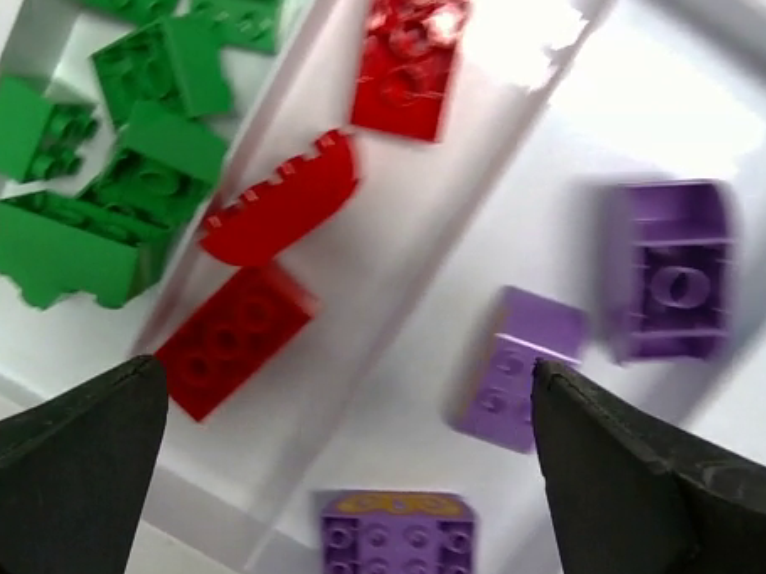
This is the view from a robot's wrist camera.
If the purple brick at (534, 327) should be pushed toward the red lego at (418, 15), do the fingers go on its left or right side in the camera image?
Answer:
right
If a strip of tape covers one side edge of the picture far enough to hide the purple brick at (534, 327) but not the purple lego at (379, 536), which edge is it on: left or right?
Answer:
right
